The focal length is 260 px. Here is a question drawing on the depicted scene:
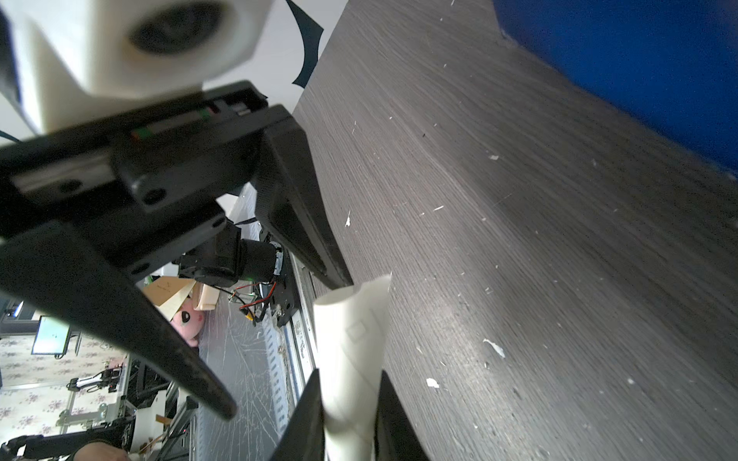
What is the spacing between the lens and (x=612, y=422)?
0.468ft

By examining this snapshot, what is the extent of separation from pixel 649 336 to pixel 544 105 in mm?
145

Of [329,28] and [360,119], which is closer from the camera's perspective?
[360,119]

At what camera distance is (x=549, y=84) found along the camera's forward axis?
194 millimetres

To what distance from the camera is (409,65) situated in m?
0.307

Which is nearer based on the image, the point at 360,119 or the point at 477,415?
the point at 477,415

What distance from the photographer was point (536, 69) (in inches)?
7.96

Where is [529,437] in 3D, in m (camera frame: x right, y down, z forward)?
(0.099, 0.120, 0.165)

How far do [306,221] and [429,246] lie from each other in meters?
0.145

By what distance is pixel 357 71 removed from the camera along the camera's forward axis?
386 millimetres

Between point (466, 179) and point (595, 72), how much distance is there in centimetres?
9.6

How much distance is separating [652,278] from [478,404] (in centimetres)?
12.5

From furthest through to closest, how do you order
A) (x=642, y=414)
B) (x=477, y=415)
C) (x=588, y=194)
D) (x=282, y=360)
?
(x=282, y=360)
(x=477, y=415)
(x=588, y=194)
(x=642, y=414)

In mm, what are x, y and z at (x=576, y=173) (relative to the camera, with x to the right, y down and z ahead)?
(132, -34, 173)

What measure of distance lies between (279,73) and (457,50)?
0.418m

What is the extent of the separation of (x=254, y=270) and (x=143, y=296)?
338 mm

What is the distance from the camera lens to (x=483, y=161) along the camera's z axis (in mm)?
219

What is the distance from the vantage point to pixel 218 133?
4.17 inches

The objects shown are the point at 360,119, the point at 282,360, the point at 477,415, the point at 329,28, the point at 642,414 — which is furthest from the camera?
the point at 329,28

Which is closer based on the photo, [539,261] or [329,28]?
[539,261]

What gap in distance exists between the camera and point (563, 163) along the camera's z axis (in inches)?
7.07

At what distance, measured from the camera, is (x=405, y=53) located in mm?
313

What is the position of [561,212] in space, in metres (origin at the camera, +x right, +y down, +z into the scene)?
(0.124, -0.011, 0.176)
